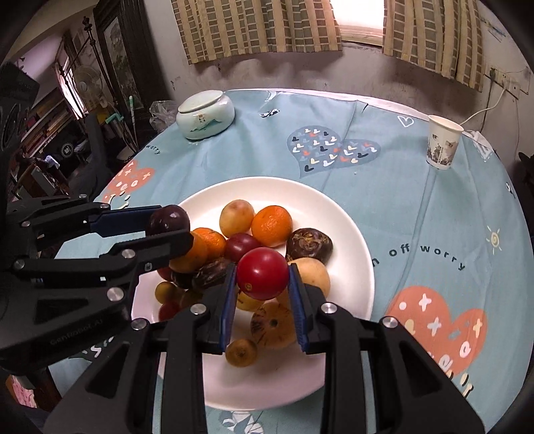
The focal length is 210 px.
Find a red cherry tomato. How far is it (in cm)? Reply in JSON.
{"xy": [262, 270], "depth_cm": 10.4}
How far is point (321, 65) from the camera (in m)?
0.752
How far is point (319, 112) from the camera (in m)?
0.404
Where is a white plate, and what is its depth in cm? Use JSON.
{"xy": [282, 377], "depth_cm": 13.7}
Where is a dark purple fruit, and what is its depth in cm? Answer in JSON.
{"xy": [304, 243], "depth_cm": 19.0}
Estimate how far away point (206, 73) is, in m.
1.038
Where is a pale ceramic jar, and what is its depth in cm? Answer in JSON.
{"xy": [206, 113], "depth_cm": 37.0}
